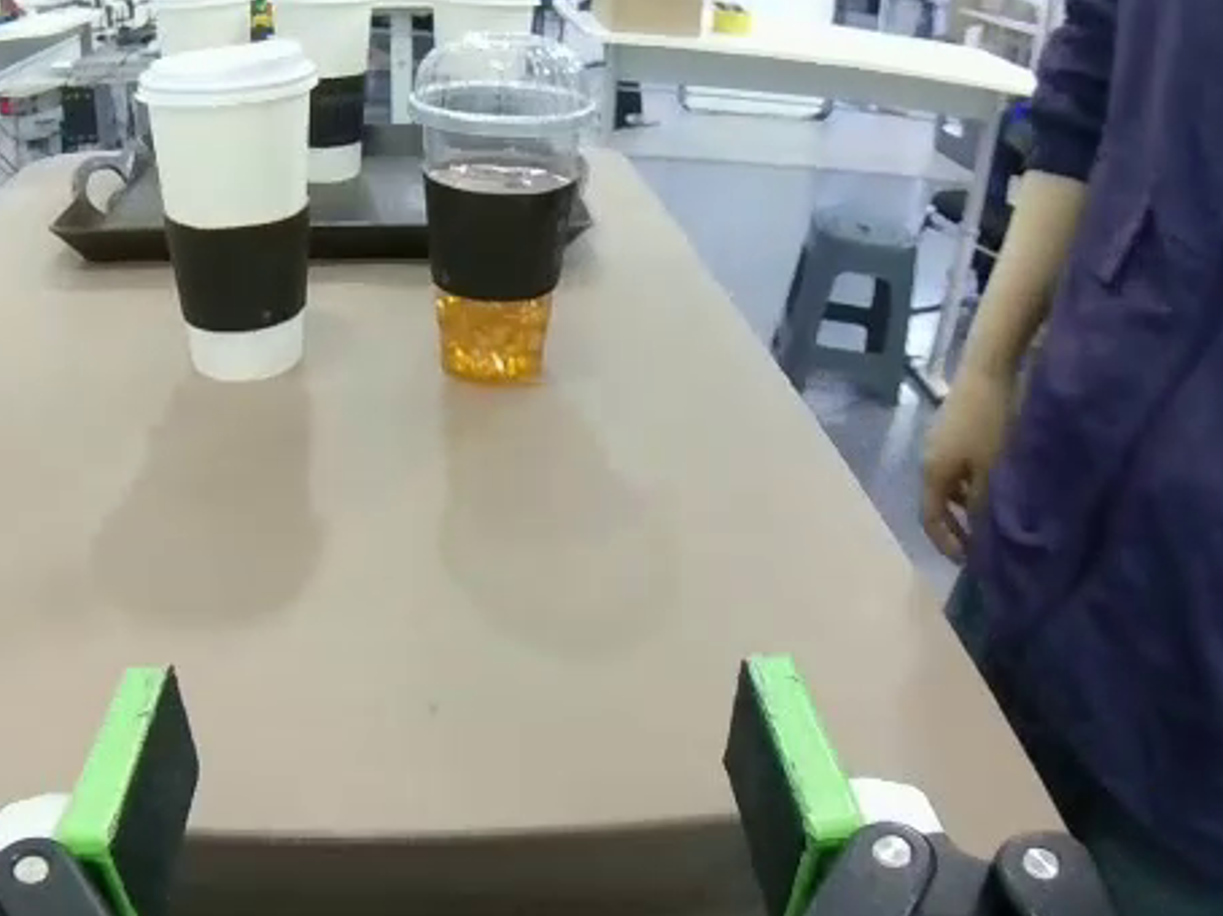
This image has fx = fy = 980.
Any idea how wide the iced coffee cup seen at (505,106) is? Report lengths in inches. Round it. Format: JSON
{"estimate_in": 3}

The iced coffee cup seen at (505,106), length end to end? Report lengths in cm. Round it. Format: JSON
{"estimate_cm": 18}

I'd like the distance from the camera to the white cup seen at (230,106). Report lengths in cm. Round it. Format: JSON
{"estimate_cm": 43}

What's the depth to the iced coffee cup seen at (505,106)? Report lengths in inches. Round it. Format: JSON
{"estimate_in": 17}

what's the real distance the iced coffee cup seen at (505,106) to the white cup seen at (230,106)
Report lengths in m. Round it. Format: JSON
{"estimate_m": 0.13}

